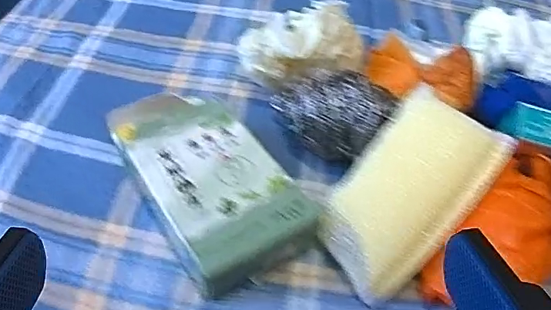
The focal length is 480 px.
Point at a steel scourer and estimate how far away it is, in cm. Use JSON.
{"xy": [334, 112], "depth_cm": 22.4}
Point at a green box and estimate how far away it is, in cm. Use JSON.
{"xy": [216, 189], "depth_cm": 19.5}
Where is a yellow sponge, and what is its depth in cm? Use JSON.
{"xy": [415, 189], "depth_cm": 18.7}
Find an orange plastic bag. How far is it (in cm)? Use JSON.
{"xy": [512, 221], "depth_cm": 17.1}
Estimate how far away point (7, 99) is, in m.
0.265
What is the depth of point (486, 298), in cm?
8.4
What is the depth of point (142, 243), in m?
0.202
